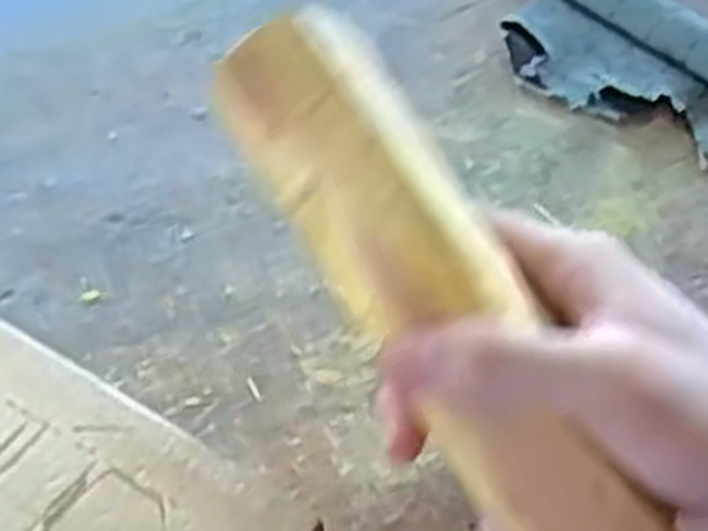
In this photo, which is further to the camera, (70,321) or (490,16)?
(490,16)

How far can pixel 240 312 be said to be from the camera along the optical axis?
0.417 meters

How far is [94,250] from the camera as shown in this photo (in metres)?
0.434

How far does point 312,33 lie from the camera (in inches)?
12.76

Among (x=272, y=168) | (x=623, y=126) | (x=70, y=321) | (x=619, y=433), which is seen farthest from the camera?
(x=623, y=126)

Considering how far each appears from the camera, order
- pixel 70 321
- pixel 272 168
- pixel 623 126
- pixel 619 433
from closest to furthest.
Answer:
pixel 619 433 < pixel 272 168 < pixel 70 321 < pixel 623 126

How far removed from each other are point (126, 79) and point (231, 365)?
147mm

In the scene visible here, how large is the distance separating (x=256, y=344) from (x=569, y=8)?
0.214 metres

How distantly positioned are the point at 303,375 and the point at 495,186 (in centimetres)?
11.0

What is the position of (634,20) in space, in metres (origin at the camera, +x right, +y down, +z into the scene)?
(0.120, -0.106, 0.494)

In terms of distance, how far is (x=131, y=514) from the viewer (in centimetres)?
32.9

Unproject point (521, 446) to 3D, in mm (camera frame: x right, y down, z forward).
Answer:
(44, 48, 306)

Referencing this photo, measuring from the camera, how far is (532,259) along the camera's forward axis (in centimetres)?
34.1

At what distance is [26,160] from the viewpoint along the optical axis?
1.521 ft

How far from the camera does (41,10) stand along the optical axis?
513 mm

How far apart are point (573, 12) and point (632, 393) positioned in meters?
0.259

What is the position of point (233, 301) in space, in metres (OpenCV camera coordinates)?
(-0.042, 0.013, 0.420)

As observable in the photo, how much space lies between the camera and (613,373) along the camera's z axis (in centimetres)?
29.2

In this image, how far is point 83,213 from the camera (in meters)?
0.445

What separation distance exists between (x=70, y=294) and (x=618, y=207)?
20.2cm

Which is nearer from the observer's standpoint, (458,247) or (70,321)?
(458,247)

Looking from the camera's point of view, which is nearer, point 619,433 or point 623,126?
point 619,433

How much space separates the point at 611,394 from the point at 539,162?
0.178 m
